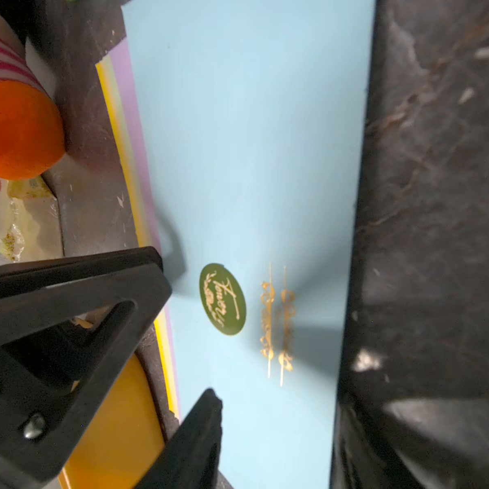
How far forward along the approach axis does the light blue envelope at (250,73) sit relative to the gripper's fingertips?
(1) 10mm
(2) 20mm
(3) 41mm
3

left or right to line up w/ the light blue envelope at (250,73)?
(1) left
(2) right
1

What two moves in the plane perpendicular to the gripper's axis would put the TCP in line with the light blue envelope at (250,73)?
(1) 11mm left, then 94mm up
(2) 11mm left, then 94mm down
1

